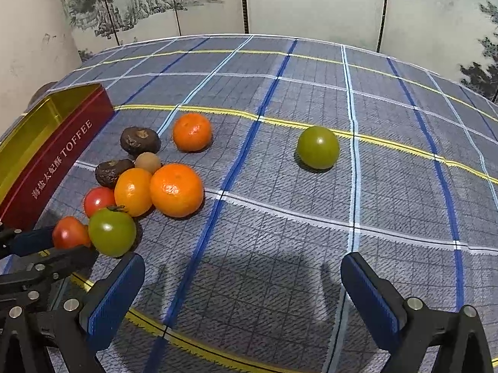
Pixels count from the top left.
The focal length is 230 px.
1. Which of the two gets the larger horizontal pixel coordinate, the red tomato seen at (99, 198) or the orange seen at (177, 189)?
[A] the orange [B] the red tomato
A
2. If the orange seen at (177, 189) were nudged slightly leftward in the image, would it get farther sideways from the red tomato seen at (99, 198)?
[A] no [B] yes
A
